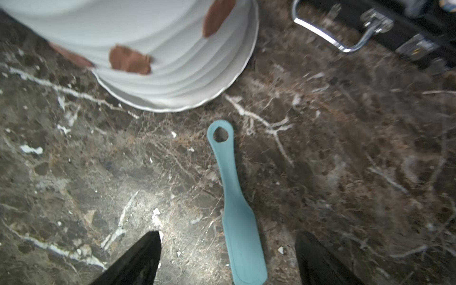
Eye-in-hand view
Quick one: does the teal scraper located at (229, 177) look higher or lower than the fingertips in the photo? higher
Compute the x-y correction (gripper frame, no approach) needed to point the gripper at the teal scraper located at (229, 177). right 2 mm; down 24 mm
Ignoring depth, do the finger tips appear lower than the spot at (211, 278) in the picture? no
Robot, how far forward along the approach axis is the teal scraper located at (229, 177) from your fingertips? 88 mm
